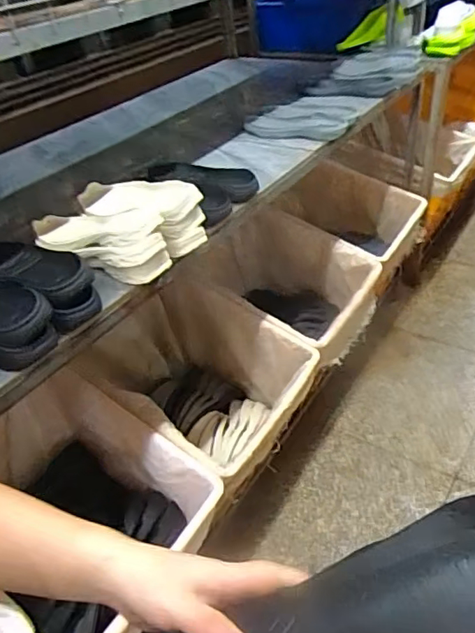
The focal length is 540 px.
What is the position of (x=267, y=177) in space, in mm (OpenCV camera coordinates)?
(72, -330, 1291)

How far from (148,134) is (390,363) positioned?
1221 mm

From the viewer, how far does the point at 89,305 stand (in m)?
0.827

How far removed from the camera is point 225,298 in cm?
155.2

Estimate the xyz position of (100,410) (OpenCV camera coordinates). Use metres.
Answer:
(-0.325, 0.223, 1.281)

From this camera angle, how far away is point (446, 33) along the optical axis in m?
1.908

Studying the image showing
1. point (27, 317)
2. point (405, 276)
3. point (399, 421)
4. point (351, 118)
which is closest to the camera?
point (27, 317)

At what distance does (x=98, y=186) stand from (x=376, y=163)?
151.2cm

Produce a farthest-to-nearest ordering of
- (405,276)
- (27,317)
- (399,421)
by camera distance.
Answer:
(405,276)
(399,421)
(27,317)

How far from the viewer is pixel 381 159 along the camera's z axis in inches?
89.62

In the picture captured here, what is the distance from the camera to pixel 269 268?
2.100 m

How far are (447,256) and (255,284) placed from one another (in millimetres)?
1066

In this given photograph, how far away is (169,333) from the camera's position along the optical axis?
167.3cm

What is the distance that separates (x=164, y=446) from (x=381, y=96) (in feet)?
4.008

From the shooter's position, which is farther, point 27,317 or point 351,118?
point 351,118

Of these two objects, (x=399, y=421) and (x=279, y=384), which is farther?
(x=399, y=421)

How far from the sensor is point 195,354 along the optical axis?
168.8 centimetres

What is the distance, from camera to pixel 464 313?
2.323 metres

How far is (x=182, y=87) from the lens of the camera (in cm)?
211.0

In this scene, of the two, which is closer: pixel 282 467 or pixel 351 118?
pixel 351 118

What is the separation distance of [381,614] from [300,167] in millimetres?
1183

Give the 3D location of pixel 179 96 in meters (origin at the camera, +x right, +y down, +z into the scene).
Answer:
(-0.224, -0.844, 2.093)

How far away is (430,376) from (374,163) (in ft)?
3.087
